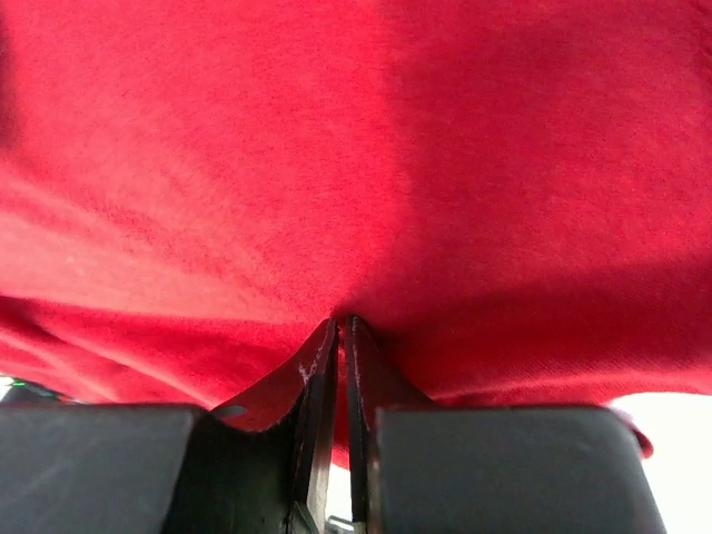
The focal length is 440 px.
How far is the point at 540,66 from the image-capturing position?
80 millimetres

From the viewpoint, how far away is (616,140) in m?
0.086

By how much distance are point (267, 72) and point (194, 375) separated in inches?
5.78

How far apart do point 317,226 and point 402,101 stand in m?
0.044

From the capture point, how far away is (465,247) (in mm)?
113

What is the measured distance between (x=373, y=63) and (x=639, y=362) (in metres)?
0.097

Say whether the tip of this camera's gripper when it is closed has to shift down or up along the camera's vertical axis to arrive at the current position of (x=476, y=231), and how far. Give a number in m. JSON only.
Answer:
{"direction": "up", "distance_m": 0.029}

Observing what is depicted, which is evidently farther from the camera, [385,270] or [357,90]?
[385,270]

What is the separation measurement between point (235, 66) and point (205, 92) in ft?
0.044

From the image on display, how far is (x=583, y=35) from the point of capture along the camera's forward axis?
73mm

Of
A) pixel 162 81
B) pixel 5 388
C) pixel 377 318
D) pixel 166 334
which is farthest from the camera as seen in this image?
pixel 5 388

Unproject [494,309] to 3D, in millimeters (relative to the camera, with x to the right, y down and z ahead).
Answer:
(38, 11, 123)

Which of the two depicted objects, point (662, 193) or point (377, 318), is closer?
point (662, 193)

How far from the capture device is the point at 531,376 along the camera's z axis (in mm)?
124

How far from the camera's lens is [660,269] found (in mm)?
99

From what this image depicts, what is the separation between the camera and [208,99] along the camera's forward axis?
0.111 metres

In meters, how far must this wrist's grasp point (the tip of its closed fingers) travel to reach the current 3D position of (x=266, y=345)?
0.047

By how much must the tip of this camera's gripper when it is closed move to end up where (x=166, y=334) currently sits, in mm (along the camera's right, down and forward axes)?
(-82, 10, 50)

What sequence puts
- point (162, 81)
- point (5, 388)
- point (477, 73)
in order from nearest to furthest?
point (477, 73) < point (162, 81) < point (5, 388)

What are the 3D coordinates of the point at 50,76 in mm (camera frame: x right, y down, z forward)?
(-86, -54, 121)

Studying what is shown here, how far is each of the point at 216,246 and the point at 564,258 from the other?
0.104m

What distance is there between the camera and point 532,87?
0.084 m

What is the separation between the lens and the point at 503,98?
3.46 inches

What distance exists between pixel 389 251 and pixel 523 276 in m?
0.035

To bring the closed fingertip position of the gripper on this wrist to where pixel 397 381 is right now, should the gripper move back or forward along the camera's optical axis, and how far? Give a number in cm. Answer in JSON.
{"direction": "back", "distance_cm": 5.4}

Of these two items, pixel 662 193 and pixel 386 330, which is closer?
pixel 662 193

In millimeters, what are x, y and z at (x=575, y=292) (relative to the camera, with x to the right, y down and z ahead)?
(55, 6, 111)
